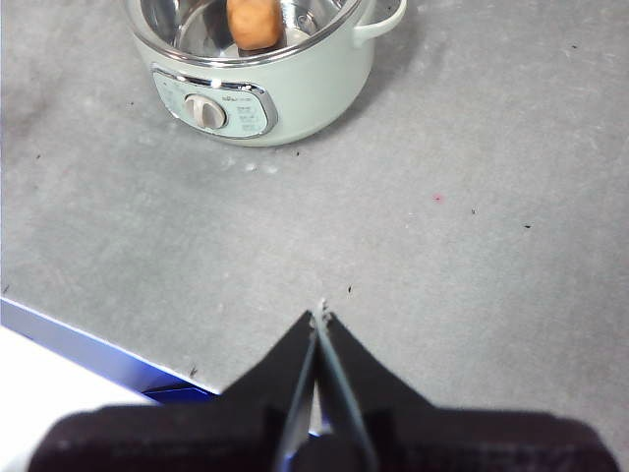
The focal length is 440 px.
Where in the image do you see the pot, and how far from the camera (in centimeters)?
(257, 83), 38.3 centimeters

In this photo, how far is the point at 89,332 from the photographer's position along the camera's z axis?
0.422 meters

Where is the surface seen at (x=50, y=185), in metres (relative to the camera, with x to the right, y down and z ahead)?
(-0.298, -0.054, 0.489)

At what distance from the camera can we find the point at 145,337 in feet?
1.370

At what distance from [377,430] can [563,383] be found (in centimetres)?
38.5

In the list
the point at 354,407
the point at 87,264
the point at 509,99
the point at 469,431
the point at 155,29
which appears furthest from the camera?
the point at 509,99

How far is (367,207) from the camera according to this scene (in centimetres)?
45.7

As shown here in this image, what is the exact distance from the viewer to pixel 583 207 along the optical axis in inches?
17.37

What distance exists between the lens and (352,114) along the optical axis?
503 millimetres

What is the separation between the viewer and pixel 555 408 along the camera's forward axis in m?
0.373

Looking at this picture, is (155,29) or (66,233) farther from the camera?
(66,233)

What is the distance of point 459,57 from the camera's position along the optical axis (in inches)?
20.65

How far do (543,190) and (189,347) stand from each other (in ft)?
1.247

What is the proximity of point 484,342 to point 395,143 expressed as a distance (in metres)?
0.225

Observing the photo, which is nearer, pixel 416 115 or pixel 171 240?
pixel 171 240

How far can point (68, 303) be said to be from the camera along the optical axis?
435mm

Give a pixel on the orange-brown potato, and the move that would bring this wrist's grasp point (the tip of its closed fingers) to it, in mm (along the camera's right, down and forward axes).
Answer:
(254, 22), offset (-67, -235, 304)

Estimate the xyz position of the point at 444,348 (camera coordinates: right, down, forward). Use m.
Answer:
(0.109, 0.102, 0.398)

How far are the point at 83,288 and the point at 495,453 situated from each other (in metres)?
0.465
